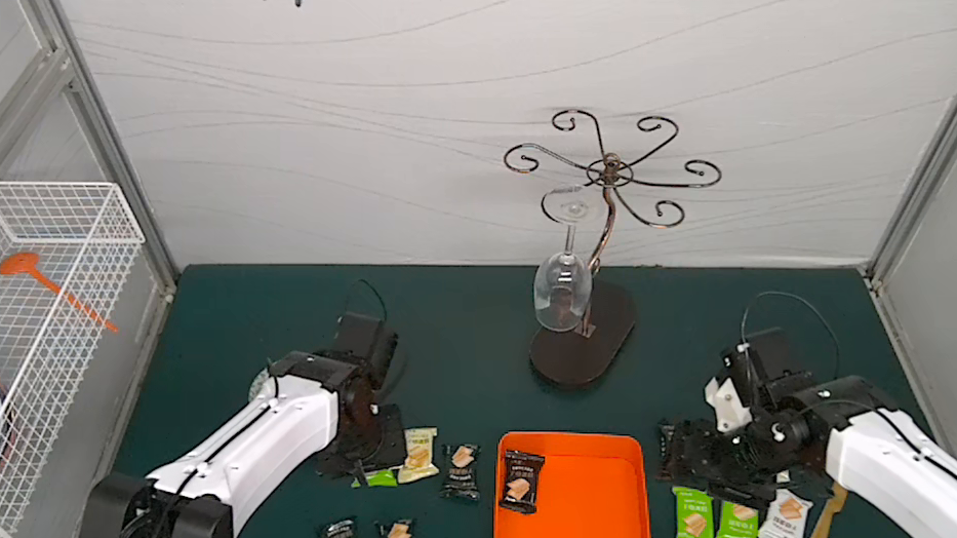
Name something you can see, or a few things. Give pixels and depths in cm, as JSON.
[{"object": "metal glass holder stand", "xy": [608, 321], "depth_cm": 114.4}, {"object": "orange spatula", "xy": [23, 262], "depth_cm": 79.3}, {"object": "clear wine glass", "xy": [563, 279], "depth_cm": 89.9}]
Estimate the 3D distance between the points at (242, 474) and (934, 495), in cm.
48.5
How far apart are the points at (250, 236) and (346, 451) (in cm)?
55.6
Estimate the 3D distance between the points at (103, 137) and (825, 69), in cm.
98.6
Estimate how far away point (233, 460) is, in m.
0.536
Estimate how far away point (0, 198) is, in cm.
77.9
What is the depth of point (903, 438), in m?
0.573
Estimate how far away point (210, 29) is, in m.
0.947
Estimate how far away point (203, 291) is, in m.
1.236
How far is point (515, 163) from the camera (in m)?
0.902
